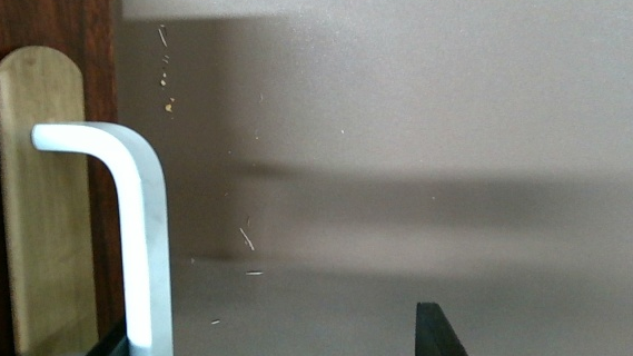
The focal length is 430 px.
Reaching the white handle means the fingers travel 3.9 cm left, 6.3 cm up and 4.4 cm back.
